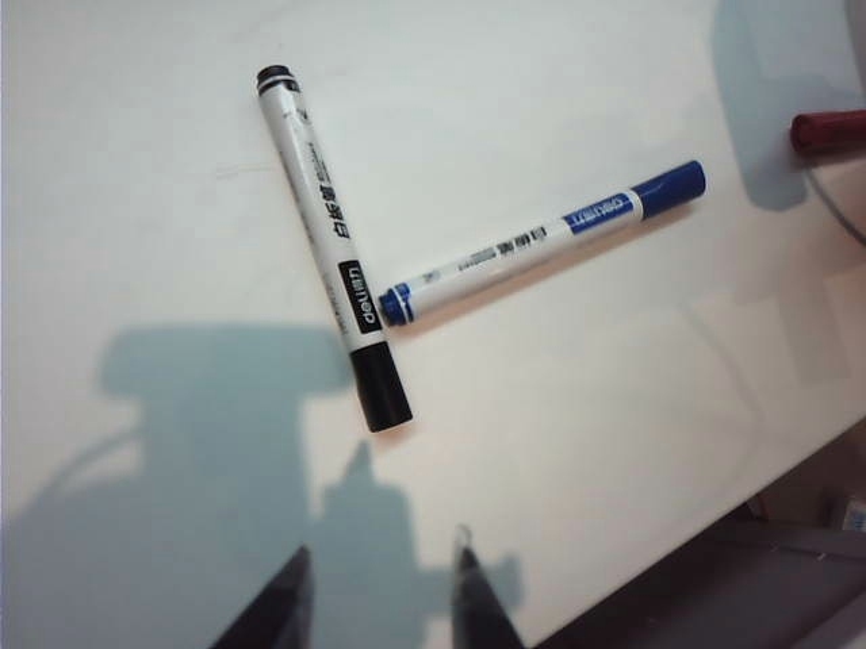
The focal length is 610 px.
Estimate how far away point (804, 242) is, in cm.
27.4
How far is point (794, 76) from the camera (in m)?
0.287
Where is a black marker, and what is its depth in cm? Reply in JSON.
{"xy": [380, 388], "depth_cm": 22.2}
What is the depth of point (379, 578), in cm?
22.6
